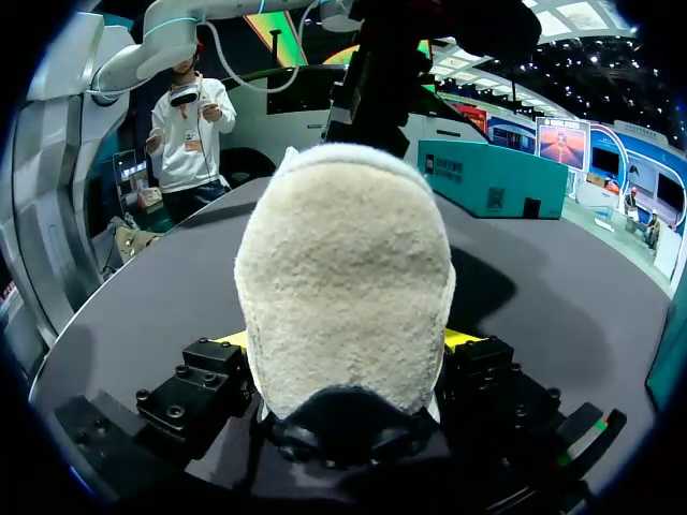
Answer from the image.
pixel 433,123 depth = 2.290 m
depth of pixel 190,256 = 0.266 m
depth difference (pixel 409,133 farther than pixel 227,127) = 1.277 m
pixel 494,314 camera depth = 0.157 m
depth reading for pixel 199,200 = 1.018 m
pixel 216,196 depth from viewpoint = 1.093 m
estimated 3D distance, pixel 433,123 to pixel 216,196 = 2.420 m
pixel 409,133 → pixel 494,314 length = 2.633 m
